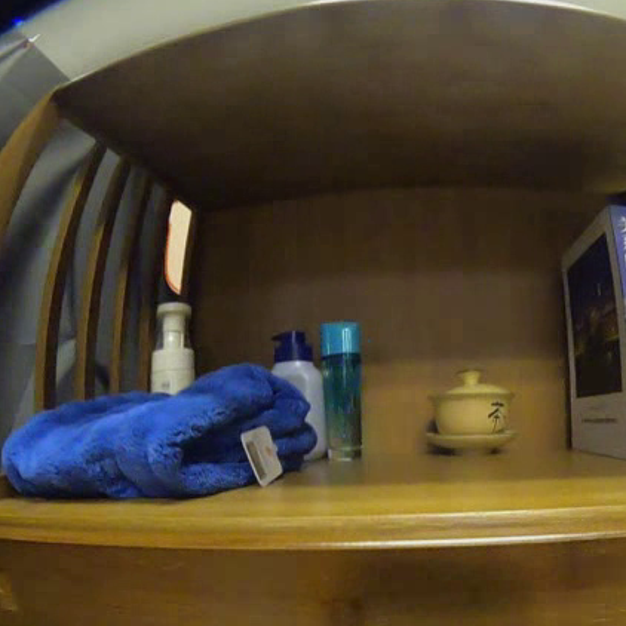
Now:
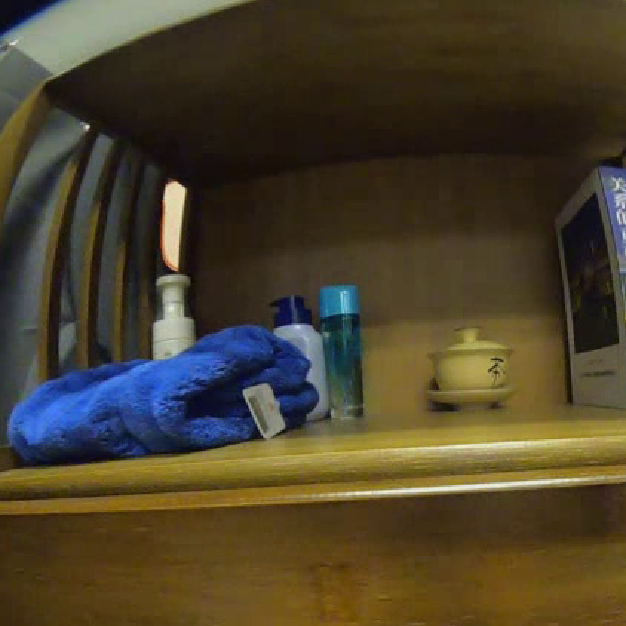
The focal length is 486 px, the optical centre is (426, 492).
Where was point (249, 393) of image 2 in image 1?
[247, 438]
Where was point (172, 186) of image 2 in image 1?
[178, 207]
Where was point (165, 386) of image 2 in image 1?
[161, 431]
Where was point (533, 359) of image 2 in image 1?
[534, 403]
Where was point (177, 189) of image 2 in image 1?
[182, 210]
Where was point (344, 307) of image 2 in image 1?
[346, 346]
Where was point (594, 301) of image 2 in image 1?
[598, 346]
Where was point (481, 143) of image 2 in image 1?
[490, 176]
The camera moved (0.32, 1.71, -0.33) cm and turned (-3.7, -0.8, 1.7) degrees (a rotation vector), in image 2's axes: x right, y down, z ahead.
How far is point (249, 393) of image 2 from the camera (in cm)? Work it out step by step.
Match in image 1: (247, 438)
Lens distortion: too large to triangulate
Estimated depth ≈ 28.3 cm
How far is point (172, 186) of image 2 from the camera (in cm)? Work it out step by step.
Match in image 1: (178, 207)
Lens distortion: too large to triangulate
Estimated depth ≈ 43.2 cm
